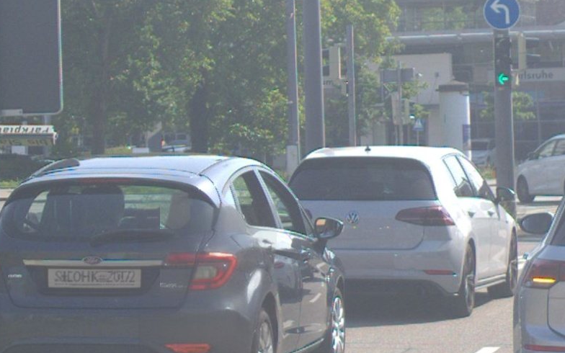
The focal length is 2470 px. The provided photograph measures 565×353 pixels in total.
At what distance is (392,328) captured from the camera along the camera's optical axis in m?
19.6

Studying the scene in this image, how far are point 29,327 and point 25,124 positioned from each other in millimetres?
8296

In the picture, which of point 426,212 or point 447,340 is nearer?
point 447,340

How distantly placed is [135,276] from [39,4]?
334 inches

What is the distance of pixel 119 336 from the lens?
42.3 feet

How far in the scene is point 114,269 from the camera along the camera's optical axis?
13.0 meters

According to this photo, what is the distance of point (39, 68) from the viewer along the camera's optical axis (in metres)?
21.1

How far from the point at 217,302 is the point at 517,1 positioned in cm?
2780

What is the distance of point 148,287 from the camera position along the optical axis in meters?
13.1

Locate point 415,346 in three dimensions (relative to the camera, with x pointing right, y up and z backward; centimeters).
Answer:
(97, -123, -1798)

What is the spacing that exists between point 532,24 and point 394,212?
808 inches

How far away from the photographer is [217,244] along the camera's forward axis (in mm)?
12944

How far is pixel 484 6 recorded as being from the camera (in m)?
39.8

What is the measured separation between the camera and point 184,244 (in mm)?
12871

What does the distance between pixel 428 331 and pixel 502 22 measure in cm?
2098

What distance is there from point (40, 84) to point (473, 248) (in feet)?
13.1

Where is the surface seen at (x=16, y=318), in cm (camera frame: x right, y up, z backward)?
(-140, -74, -1299)

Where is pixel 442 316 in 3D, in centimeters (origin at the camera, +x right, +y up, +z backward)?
(135, -118, -2089)

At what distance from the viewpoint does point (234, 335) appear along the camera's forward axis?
12922mm
